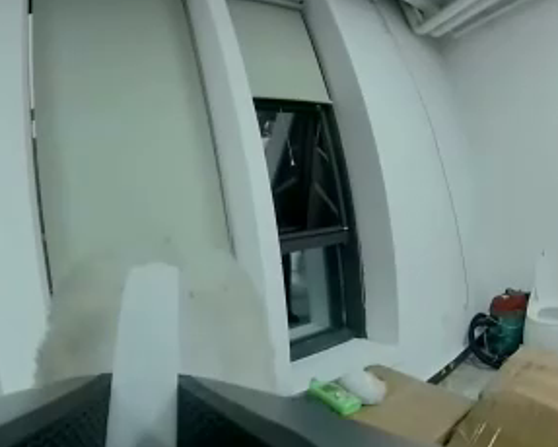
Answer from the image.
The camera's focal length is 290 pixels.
Give an estimate of the distance between pixel (199, 35) and pixel (380, 82).
(1) 8 ft
(2) 3 ft
(3) 4 ft
(4) 5 ft
Answer: 3
Tell me which of pixel (247, 241) and pixel (345, 280) is more distant from the lens.
(1) pixel (247, 241)
(2) pixel (345, 280)
Answer: 2
What is the depth value of pixel (45, 171)?
(1) 5 ft
(2) 3 ft
Answer: 2
In this picture, how far from the camera is pixel (86, 224)? A rough figure will do.
Answer: 3 ft.
Pick the farther one: pixel (380, 82) or pixel (205, 34).
(1) pixel (205, 34)
(2) pixel (380, 82)
Answer: 2
How much distance lies between pixel (205, 34) and pixel (247, 241), point to point?
(1) 7 ft
(2) 3 ft
(3) 14 ft
Answer: 2
